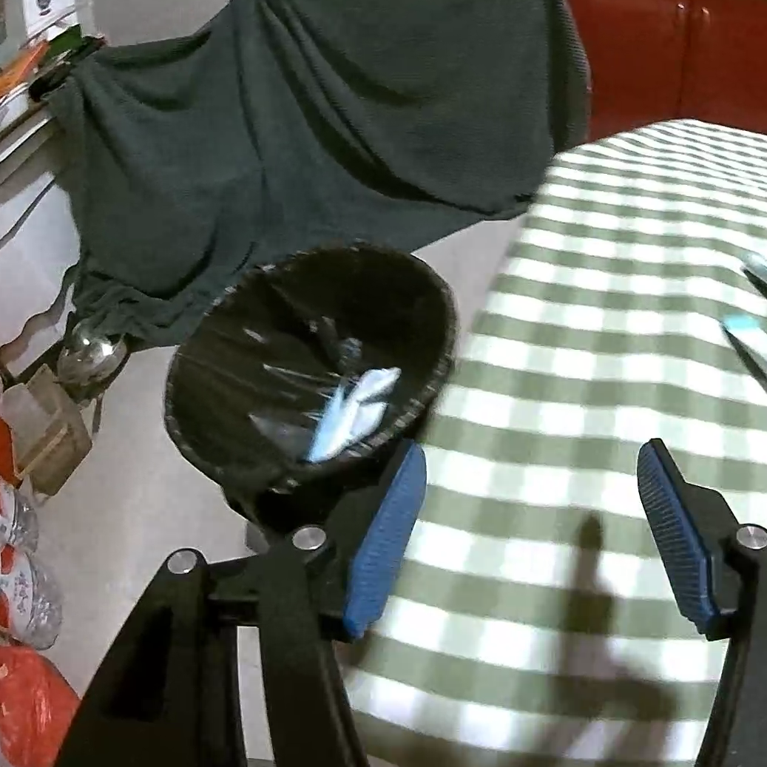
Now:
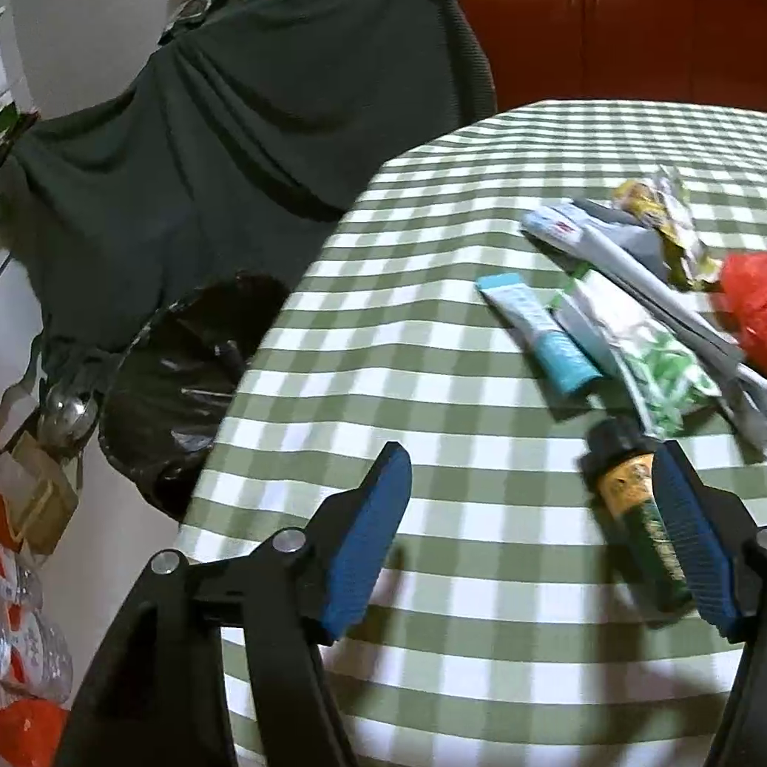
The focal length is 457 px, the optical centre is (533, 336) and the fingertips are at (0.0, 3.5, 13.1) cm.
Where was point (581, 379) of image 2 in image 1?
out of view
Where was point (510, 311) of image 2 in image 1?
out of view
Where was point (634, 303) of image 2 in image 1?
out of view
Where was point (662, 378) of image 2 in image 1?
out of view
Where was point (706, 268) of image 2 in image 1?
out of view
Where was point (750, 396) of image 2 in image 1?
out of view
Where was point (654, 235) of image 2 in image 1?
out of view
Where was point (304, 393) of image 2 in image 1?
[544, 428]
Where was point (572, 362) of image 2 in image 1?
out of view
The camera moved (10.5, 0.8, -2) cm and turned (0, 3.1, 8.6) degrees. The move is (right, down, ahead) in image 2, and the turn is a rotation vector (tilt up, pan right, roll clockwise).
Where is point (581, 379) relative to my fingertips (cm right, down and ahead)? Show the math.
In image 1: out of view, so can't triangulate
Depth ≈ 17.0 cm
Right of the camera = (x - centre x) · depth / focal length = (581 - 533) · 17.0 / 457 = 1.8 cm
Down from the camera = (y - centre y) · depth / focal length = (379 - 336) · 17.0 / 457 = 1.6 cm
From the fingertips = (right, down, depth) - fingertips = (1.8, 1.6, 17.0) - (0.0, 3.5, 13.1) = (1.8, -1.9, 3.9) cm
Between the fingers? no
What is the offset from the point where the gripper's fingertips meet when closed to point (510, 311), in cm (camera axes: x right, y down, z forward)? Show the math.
In image 1: out of view, so can't triangulate
Depth ≈ 20.8 cm
Right of the camera = (x - centre x) · depth / focal length = (510 - 533) · 20.8 / 457 = -1.0 cm
Down from the camera = (y - centre y) · depth / focal length = (311 - 336) · 20.8 / 457 = -1.1 cm
From the fingertips = (right, down, depth) - fingertips = (-1.0, -1.1, 20.8) - (0.0, 3.5, 13.1) = (-1.0, -4.6, 7.7) cm
Between the fingers? no
